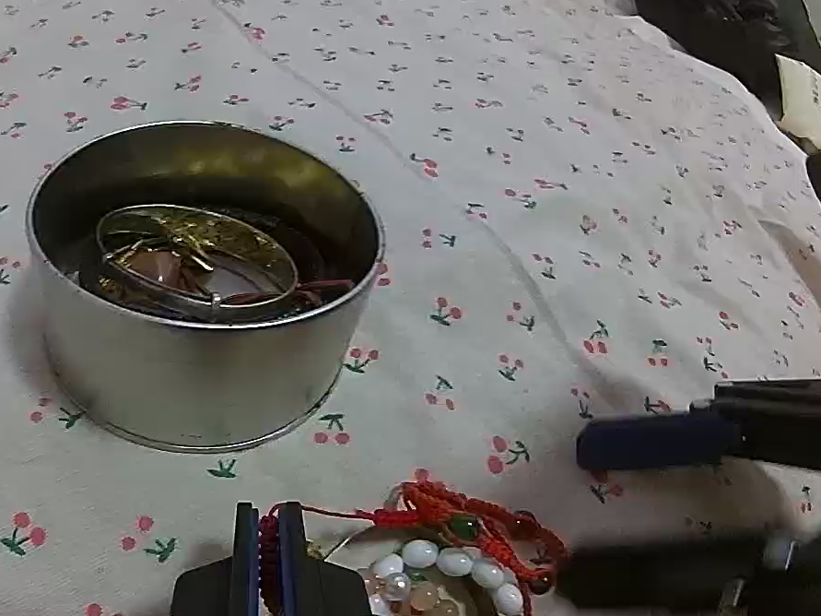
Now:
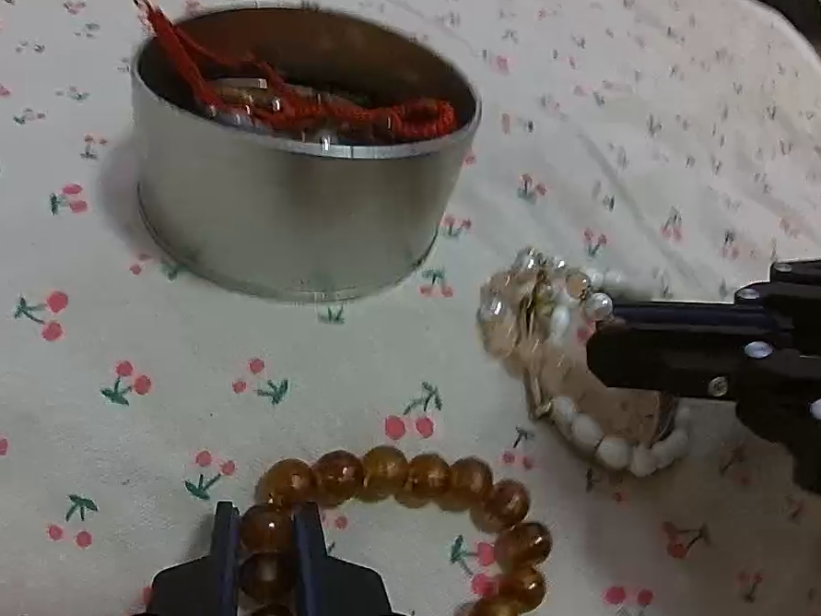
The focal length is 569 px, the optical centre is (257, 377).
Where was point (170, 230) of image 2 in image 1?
[67, 378]
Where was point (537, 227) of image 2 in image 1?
[448, 354]
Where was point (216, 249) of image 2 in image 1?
[111, 401]
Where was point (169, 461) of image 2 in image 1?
[62, 611]
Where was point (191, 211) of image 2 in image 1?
[83, 368]
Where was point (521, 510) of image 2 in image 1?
out of view
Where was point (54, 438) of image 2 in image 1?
out of view
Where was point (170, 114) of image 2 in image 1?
[58, 280]
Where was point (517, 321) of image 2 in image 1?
moved
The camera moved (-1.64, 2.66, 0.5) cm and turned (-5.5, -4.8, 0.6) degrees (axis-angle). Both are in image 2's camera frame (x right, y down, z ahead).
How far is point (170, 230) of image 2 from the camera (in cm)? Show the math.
Same point in image 1: (67, 378)
Lens distortion: small
With the camera's turn undone = (67, 378) rotated by (5.5, 4.8, -0.6) degrees = (118, 326)
Disparity in y = 326 − 230 = 96 px
Pixels from centre = 326 − 377 = -51 px
Depth = (focal length × move down − pixels from centre × move ahead) ÷ disparity = (569 × 2.66 − (-51) × 0.5) ÷ 96 = (1513.54 − (-25.5)) ÷ 96 = 1539.04 ÷ 96 = 16.0 cm
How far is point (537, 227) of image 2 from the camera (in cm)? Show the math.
Same point in image 1: (448, 354)
Lens distortion: too large to triangulate
Depth by eye ≈ 17.6 cm
